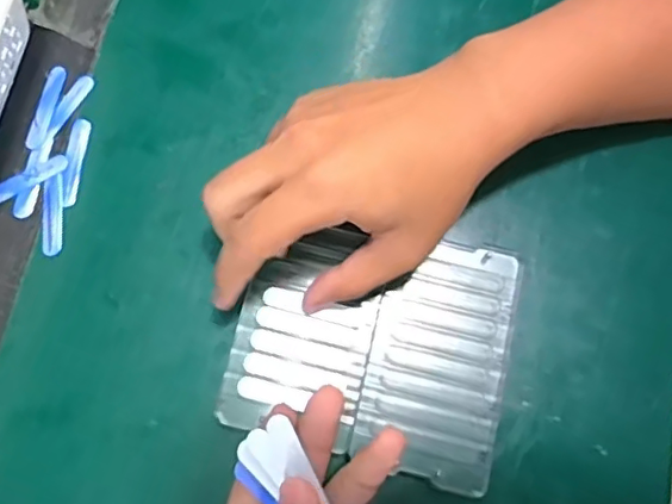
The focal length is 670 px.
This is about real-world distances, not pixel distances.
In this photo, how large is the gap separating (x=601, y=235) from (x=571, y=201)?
0.077 ft

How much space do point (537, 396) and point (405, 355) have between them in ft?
0.233

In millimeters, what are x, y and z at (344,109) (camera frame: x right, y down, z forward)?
(4, -64, 298)

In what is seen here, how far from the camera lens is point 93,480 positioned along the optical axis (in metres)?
0.329

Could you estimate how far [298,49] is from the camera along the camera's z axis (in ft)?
1.274

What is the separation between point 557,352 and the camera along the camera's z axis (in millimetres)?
354

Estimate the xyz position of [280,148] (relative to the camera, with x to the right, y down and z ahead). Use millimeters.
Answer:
(-24, -46, 293)

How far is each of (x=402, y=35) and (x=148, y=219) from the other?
0.182 meters

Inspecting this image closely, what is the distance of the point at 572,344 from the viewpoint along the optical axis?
1.164ft

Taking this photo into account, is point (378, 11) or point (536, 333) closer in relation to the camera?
point (536, 333)

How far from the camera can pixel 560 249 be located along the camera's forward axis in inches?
14.39

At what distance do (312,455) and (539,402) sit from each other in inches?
5.04

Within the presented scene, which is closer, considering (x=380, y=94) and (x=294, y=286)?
(x=380, y=94)

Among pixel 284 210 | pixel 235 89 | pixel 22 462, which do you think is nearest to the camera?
pixel 284 210

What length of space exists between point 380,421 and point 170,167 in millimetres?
176

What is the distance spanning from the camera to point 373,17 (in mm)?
392

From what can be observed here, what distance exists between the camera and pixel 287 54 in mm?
387

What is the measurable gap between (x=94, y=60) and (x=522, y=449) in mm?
315

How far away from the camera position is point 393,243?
306mm

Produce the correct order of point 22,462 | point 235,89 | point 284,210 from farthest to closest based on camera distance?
point 235,89, point 22,462, point 284,210

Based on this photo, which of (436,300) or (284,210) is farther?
(436,300)

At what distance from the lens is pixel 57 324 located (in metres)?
0.348

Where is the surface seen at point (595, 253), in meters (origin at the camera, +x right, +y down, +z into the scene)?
(0.138, 0.000, 0.364)
